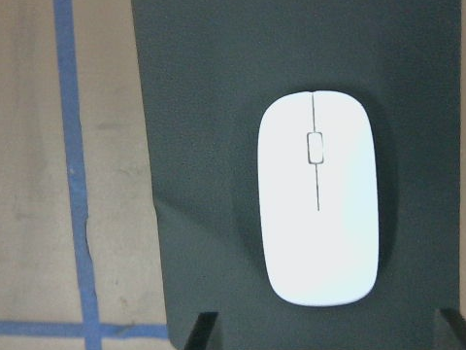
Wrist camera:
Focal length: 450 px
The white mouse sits twenty-two centimetres from the camera.
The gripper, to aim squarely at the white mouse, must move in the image up.
